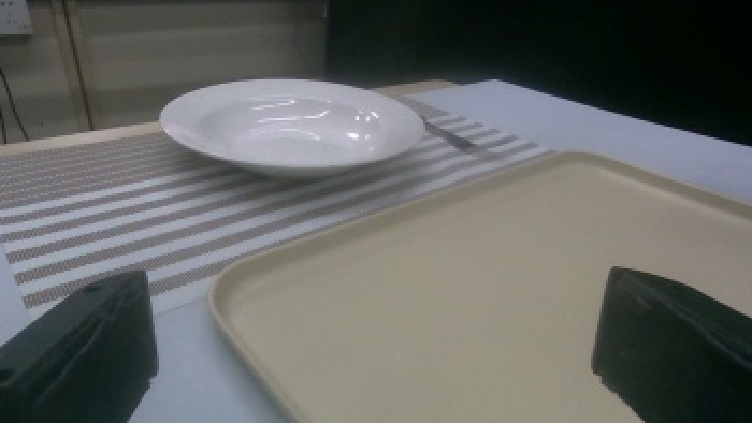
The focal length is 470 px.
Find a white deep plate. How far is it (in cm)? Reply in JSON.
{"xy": [286, 127], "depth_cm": 43.9}
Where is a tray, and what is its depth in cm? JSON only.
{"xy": [407, 323], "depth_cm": 23.2}
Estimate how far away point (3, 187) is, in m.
0.327
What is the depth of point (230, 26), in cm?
156.5
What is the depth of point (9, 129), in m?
1.265
